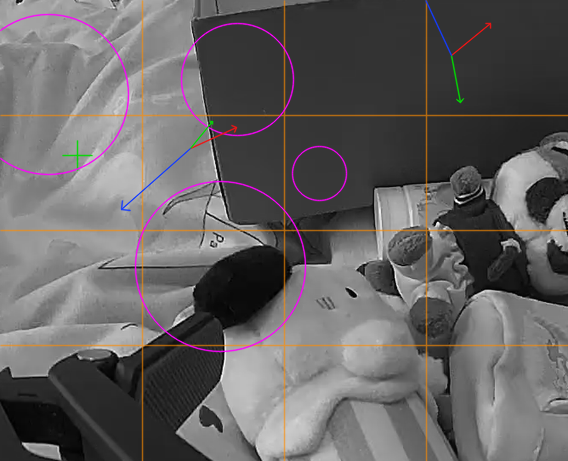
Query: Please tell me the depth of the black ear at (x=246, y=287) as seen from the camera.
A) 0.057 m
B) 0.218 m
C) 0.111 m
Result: B)
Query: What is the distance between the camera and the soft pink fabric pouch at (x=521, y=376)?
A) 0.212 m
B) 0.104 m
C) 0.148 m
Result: A)
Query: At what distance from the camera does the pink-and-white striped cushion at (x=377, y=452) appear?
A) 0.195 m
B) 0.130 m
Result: A)
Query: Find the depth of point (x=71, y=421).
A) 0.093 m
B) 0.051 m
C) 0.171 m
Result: A)
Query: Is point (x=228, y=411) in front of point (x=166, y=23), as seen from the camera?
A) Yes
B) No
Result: A)
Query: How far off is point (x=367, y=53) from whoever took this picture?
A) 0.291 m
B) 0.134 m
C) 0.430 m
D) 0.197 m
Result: A)
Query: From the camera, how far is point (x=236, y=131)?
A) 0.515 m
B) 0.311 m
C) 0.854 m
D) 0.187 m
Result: B)
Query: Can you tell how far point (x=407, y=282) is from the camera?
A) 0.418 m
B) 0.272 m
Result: B)
